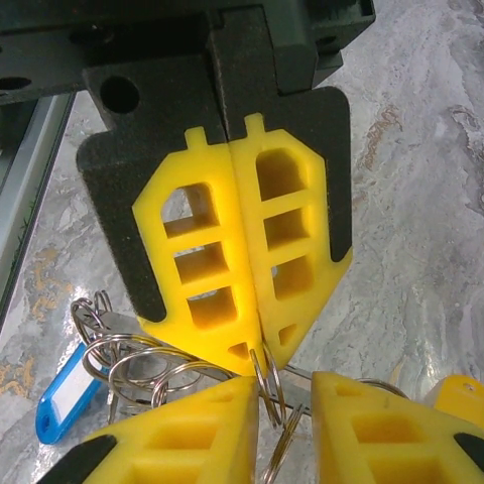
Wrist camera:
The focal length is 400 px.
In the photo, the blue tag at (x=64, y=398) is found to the left of the gripper.
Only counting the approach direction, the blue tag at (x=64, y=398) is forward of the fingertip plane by 45mm.
